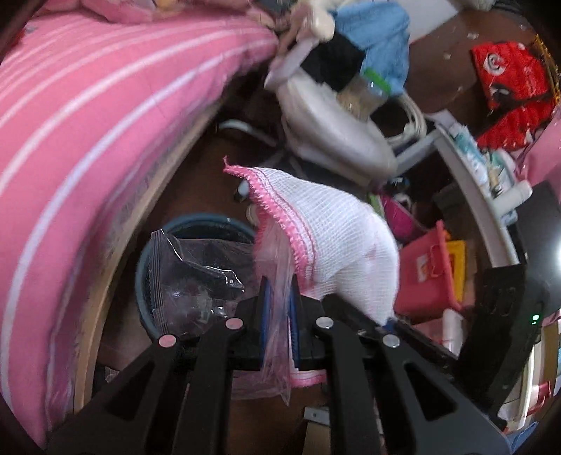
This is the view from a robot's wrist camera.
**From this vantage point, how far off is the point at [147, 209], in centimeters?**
38 cm

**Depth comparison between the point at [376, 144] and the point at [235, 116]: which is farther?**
the point at [235, 116]

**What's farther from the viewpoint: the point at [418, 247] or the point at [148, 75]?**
the point at [418, 247]

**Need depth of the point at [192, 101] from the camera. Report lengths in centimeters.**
33 cm

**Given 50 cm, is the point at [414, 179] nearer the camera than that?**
no

